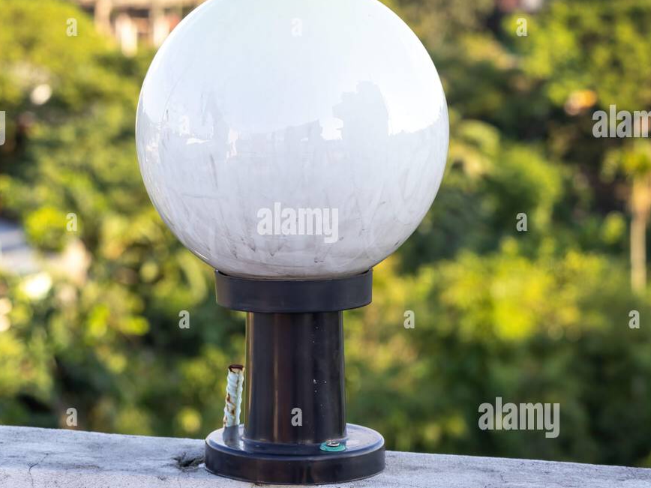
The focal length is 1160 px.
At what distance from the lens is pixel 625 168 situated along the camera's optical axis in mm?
20712

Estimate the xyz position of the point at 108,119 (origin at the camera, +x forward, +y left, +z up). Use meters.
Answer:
(19.82, 3.71, 2.13)

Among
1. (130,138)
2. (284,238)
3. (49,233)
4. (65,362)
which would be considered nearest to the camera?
(284,238)

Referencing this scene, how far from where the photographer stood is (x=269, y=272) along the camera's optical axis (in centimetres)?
166

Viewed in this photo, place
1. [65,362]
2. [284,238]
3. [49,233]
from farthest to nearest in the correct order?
1. [49,233]
2. [65,362]
3. [284,238]

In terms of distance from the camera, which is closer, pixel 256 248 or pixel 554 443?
pixel 256 248

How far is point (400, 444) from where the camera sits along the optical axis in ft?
32.0

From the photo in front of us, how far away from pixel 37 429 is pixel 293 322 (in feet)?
1.89

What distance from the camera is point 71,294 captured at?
11337mm

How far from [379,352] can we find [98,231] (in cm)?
393

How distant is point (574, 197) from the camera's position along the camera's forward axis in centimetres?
2535

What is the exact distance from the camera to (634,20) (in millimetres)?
28015

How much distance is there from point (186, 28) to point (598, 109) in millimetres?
26450

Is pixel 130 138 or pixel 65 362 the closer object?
pixel 65 362

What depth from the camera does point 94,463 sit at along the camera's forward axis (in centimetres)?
179

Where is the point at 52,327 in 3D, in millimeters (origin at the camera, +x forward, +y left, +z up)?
(8968, 2113, -651)

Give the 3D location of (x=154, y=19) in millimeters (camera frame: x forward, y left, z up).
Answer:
(37687, 5529, 7264)

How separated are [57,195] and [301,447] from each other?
13964mm

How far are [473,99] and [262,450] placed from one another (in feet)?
87.0

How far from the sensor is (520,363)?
1147 cm

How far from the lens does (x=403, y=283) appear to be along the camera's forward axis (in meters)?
14.8

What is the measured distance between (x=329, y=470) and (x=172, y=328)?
12.0 m

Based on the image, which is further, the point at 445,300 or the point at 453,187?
the point at 453,187
